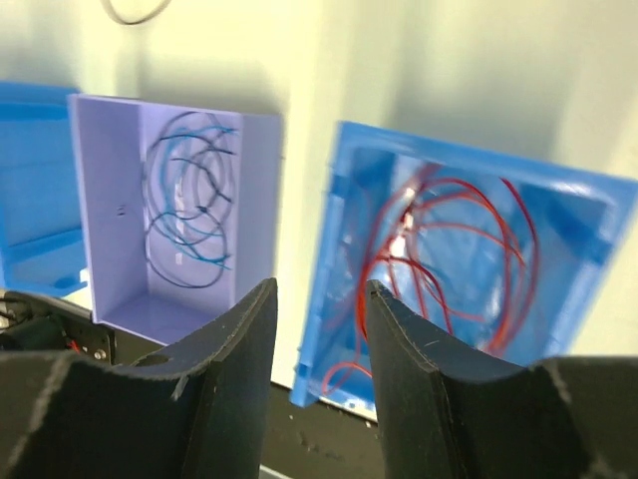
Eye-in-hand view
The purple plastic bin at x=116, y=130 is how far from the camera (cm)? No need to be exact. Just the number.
37
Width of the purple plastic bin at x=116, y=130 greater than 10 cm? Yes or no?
Yes.
